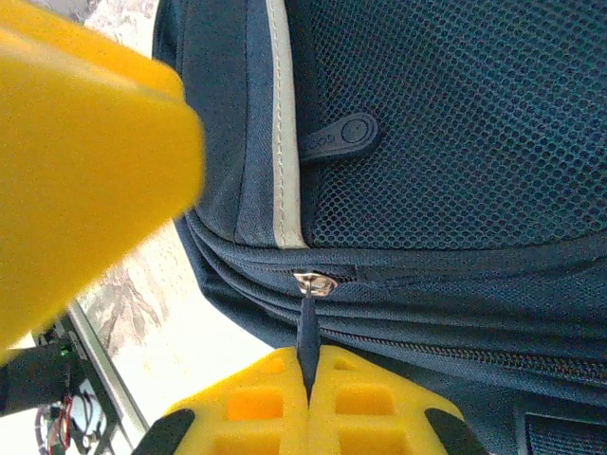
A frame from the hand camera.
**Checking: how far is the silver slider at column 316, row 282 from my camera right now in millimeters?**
106 millimeters

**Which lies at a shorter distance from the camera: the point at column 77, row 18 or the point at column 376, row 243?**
The point at column 376, row 243

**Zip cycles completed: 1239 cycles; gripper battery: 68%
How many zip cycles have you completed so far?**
1239 cycles

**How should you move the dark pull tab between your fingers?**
Keep a firm grip on it and pull smoothly along the line of the zip, without yanking it sideways.

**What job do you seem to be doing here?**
Working a zip on a bag

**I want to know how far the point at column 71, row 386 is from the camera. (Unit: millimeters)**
392 millimeters

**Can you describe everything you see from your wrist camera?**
A dark navy fabric bag with a mesh panel, pale stitched trim and zips fills most of the view, resting on a pale surface with faint markings. My yellow gripper fingers are at the bottom, around a dark pull tab hanging from a shiny metal slider, and another yellow part blurs across the left. Some dark equipment and wires are visible at the lower left.

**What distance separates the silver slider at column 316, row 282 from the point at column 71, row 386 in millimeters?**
411 millimeters

